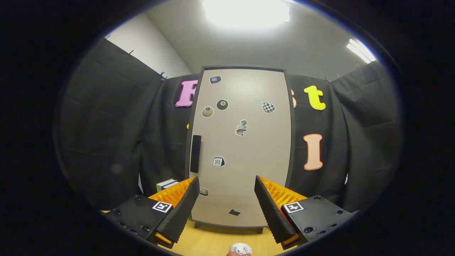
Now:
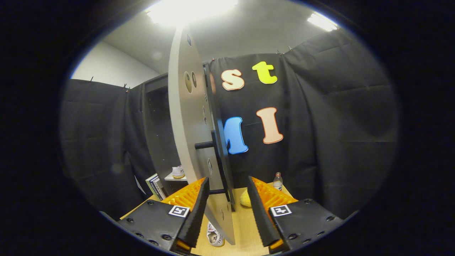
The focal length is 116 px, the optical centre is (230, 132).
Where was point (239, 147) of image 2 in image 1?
hidden
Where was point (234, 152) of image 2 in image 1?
hidden
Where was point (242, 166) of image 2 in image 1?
hidden
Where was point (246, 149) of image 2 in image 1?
hidden
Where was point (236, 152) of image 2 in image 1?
hidden
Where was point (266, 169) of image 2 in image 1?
hidden
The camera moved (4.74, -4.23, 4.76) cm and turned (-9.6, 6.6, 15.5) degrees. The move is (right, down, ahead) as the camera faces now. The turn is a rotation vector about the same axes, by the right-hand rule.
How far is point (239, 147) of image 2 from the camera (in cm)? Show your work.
Match in image 1: hidden, so can't triangulate
Depth by eye: about 57.2 cm
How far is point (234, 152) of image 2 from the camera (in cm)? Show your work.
Match in image 1: hidden, so can't triangulate
Depth by eye: about 57.3 cm
